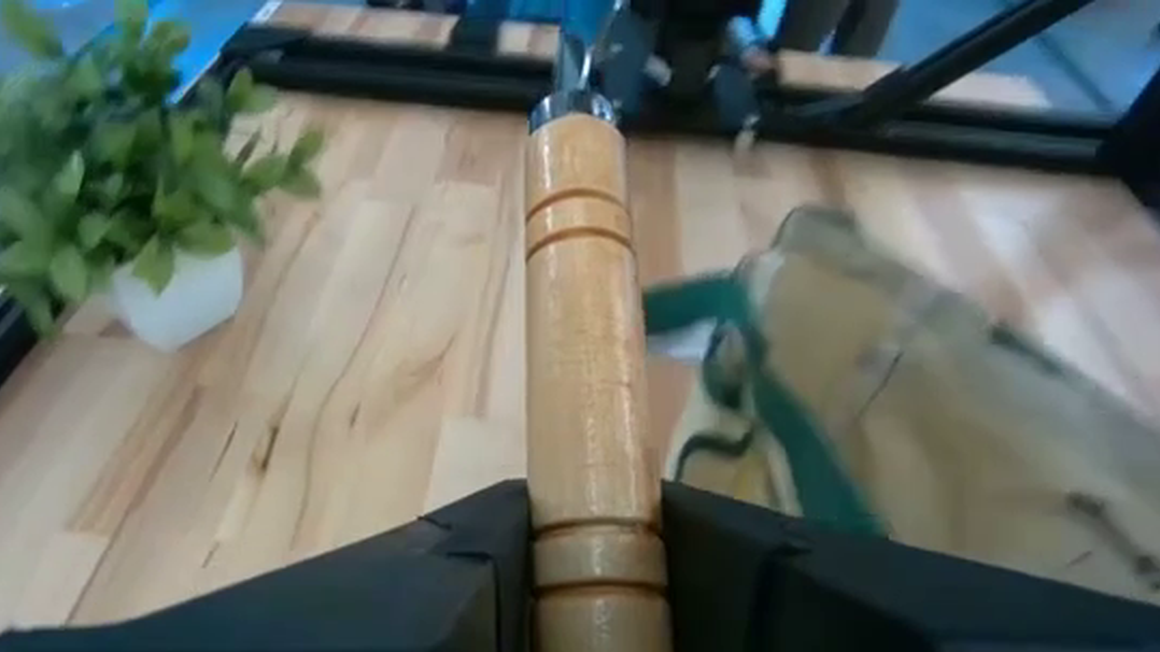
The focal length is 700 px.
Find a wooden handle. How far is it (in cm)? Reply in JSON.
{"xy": [603, 631], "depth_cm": 8.4}
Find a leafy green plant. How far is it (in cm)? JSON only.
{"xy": [106, 179], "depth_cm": 28.0}
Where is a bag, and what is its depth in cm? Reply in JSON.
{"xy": [885, 418], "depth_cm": 26.7}
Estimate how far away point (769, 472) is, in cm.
19.7
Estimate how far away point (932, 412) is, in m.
0.25
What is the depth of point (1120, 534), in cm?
20.5
